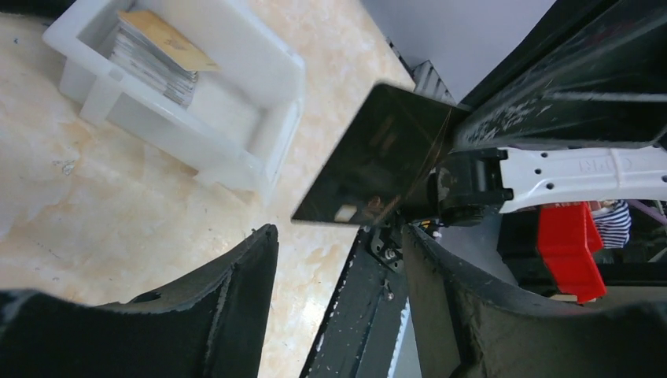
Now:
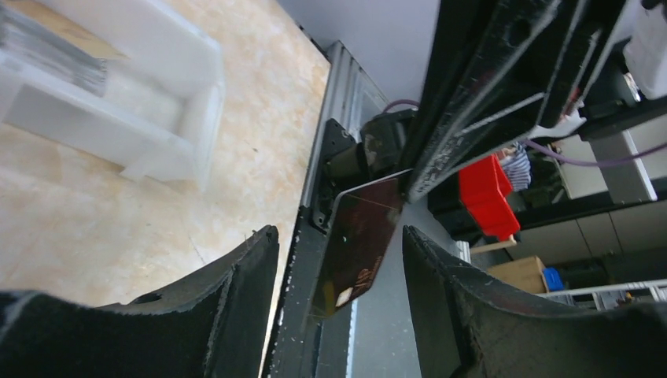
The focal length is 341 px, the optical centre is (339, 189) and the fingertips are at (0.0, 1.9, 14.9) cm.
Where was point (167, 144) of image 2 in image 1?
[237, 158]
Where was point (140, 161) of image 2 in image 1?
[212, 169]
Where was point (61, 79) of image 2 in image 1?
[155, 89]
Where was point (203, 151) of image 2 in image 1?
[271, 166]
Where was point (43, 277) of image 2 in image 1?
[111, 267]
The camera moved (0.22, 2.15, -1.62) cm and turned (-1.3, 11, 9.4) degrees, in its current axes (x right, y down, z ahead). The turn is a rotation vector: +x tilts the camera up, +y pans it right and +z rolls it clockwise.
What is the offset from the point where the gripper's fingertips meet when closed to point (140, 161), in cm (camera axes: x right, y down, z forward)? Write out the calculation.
Match in image 1: (212, 169)
Lens distortion: small
With the camera's turn undone = (212, 169) rotated by (1.3, -11, -9.4) degrees = (128, 188)
Shift in y = 188 - 161 = 27 px
Pixels from centre = 188 - 189 = -1 px
Depth = (focal length · move down - pixels from centre · move ahead) / shift = (341 · 2.15 - (-1) · (-1.62)) / 27 = (733.15 - 1.62) / 27 = 731.53 / 27 = 27.1 cm
Right of the camera ≈ -16.0 cm
Down from the camera ≈ -2.2 cm
From the fingertips = (right, down, depth) - fingertips = (-16.0, -2.2, 27.1) - (0.0, 1.9, 14.9) = (-16.0, -4.1, 12.2) cm
If I closed now, would that point be between the fingertips? no
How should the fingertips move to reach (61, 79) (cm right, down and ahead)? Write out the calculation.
Match in image 1: (155, 89)
Lens distortion: small, but the point shifts too little to triangulate reliably
Estimated depth ≈ 21.2 cm
Right of the camera ≈ -17.5 cm
Down from the camera ≈ -6.9 cm
From the fingertips = (right, down, depth) - fingertips = (-17.5, -6.9, 21.2) - (0.0, 1.9, 14.9) = (-17.5, -8.8, 6.3) cm
If I closed now, would that point be between the fingertips? no
